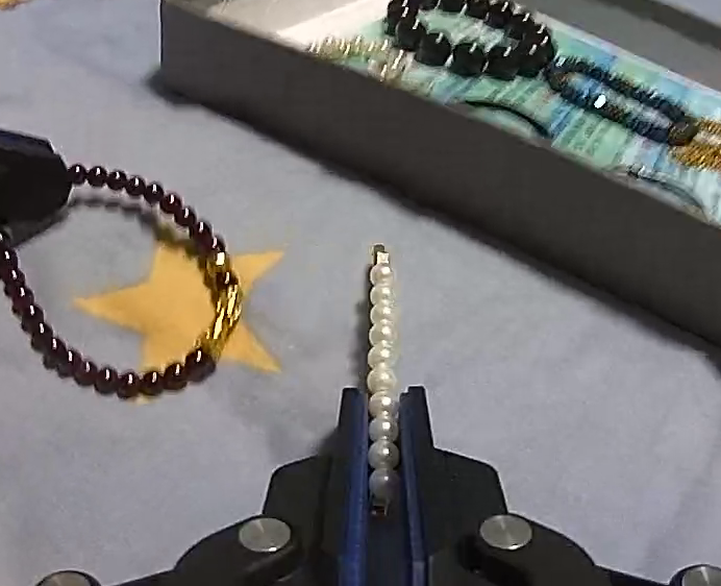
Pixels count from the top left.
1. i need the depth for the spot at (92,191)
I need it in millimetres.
About 172 millimetres
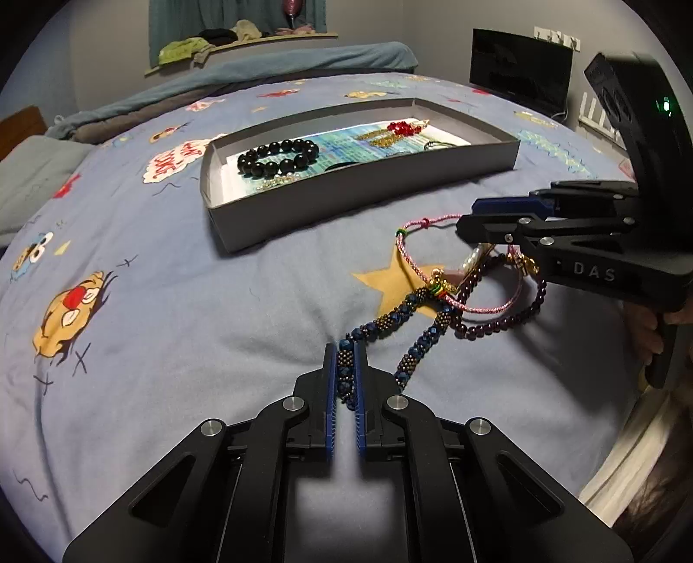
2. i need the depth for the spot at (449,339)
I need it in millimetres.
About 122 millimetres
